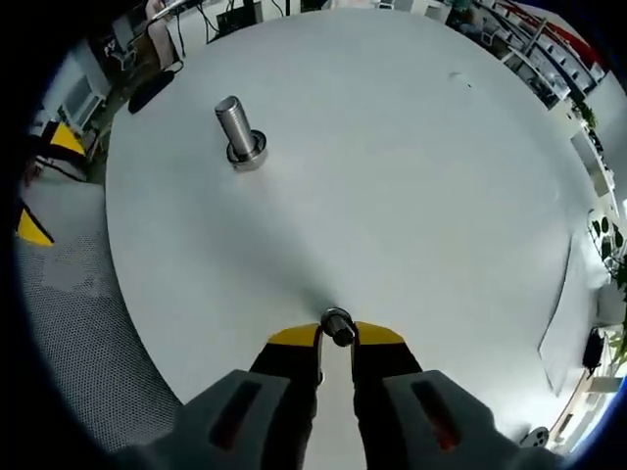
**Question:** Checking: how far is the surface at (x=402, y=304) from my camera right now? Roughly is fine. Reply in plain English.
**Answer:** The z-distance from the camera to the surface at (x=402, y=304) is 14 centimetres.

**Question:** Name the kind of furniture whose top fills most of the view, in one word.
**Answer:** table

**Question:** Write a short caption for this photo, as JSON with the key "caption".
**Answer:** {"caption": "A gripper with yellow-tipped fingers holds a small metal part above a pale tabletop"}

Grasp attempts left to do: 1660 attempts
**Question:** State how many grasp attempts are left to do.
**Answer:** 1660 attempts

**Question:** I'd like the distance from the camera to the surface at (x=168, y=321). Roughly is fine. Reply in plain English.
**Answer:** The depth of the surface at (x=168, y=321) is 13 centimetres.

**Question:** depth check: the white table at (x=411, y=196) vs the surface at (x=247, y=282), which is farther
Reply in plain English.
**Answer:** Seen from the camera, of the white table at (x=411, y=196) and the surface at (x=247, y=282) the further one is the white table at (x=411, y=196).

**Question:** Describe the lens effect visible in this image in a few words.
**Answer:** wide-angle fisheye distortion

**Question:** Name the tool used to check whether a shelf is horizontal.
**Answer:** a spirit level

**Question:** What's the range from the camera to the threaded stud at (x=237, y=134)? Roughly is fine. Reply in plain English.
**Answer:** The picture puts the threaded stud at (x=237, y=134) at a depth of 13 centimetres.

